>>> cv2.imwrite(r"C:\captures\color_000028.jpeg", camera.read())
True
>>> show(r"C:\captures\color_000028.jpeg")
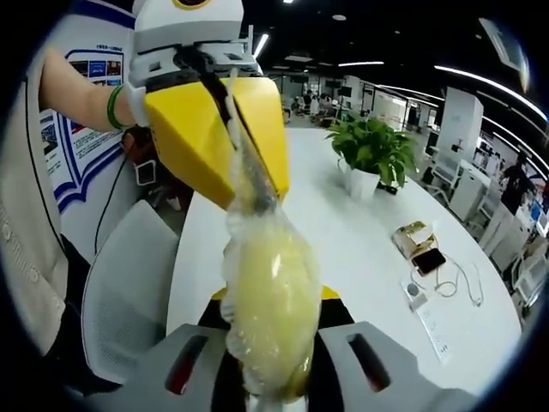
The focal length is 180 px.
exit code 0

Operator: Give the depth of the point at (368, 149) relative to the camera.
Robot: Maybe 51.5 centimetres.
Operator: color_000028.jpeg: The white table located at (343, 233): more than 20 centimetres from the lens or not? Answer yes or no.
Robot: Yes
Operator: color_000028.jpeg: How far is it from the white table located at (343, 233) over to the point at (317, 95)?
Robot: roughly 613.5 centimetres
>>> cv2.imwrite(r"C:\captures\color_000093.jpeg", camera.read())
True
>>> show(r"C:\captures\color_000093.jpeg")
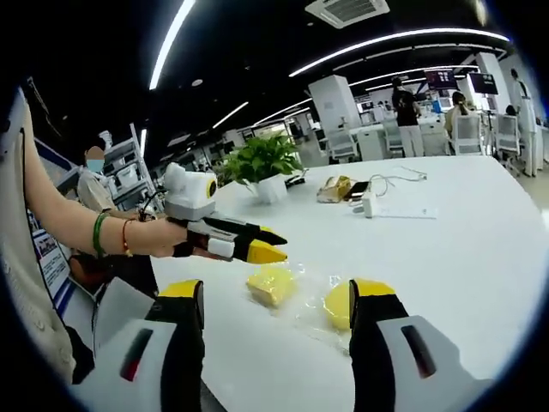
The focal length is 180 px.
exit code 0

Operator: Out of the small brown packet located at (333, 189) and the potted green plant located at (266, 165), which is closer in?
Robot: The small brown packet is closer.
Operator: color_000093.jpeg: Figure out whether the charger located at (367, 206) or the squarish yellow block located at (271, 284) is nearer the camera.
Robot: Looks like the squarish yellow block.
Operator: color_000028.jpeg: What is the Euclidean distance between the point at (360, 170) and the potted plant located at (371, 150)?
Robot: Just about 9.3 centimetres.
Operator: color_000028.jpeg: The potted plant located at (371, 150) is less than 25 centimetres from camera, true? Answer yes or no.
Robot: No
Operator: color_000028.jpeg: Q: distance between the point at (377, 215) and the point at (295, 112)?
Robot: It's about 579.1 centimetres.
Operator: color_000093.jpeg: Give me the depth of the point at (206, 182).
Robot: I'd estimate 23.5 centimetres.
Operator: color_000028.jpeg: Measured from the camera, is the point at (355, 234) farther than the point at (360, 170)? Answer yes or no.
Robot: No
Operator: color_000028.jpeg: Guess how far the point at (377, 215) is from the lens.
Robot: About 60.6 centimetres.
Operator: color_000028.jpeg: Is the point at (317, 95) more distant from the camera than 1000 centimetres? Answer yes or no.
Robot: No
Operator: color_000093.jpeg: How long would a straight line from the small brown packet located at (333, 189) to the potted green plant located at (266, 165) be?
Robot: ~31.9 centimetres
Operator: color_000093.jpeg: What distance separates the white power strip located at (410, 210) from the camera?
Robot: 41.7 centimetres or so.
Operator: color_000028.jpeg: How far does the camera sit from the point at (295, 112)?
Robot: 551.1 centimetres, roughly.
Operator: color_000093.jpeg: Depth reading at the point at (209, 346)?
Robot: About 25.4 centimetres.
